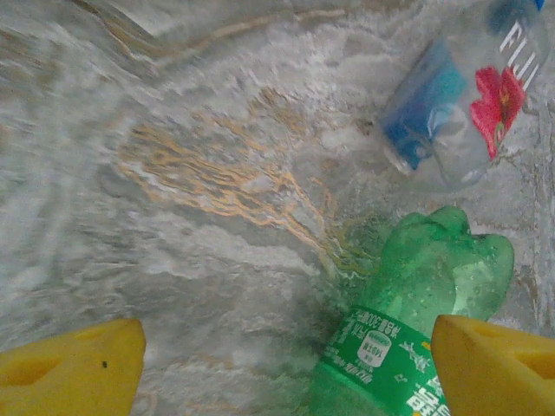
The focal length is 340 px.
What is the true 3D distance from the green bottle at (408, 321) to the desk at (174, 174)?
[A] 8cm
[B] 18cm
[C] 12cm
[C] 12cm
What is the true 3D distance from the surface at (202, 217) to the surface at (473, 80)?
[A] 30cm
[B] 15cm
[B] 15cm
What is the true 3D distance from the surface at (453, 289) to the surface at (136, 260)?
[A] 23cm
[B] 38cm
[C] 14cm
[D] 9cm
[C] 14cm
